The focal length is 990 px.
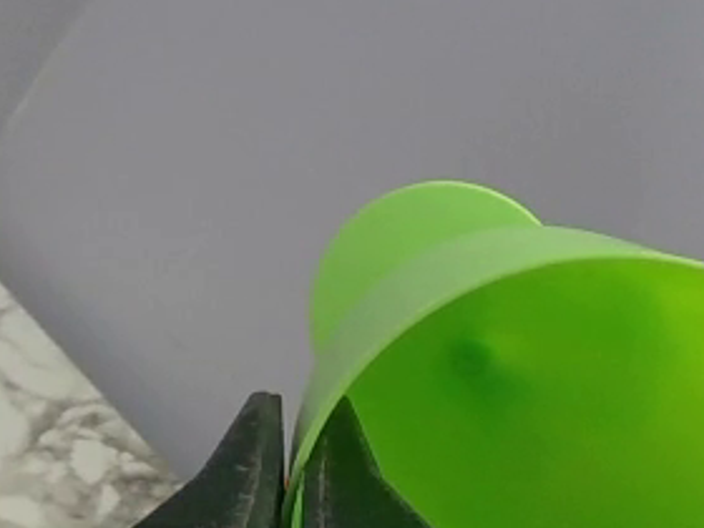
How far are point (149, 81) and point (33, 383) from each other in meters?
0.288

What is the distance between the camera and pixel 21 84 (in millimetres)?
916

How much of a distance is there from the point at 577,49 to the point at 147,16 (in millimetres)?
379

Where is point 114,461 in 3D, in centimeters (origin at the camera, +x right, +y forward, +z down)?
(-21.0, 86.3, 17.4)

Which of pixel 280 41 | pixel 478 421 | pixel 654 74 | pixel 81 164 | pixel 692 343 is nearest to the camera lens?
pixel 692 343

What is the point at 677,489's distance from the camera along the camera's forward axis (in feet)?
0.549

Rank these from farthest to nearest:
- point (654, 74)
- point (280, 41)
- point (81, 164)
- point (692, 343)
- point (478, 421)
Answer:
1. point (81, 164)
2. point (280, 41)
3. point (654, 74)
4. point (478, 421)
5. point (692, 343)

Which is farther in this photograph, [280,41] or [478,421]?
[280,41]

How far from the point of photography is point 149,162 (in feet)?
2.964

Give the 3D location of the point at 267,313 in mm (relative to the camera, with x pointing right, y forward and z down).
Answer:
(-76, 886, 44)

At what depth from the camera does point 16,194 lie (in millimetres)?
965

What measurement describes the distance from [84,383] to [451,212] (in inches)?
28.18

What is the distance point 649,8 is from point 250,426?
2.186ft

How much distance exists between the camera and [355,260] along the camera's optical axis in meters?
0.273

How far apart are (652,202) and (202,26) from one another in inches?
16.01

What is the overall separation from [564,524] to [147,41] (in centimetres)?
77.7

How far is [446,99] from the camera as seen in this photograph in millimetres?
790

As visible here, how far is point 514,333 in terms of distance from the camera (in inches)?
7.53

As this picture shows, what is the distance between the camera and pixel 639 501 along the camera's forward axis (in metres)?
0.172

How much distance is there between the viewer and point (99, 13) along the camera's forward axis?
2.929ft

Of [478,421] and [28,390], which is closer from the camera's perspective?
[478,421]

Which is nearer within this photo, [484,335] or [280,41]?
[484,335]

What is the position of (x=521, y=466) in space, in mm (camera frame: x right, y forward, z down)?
(32, 187, 39)
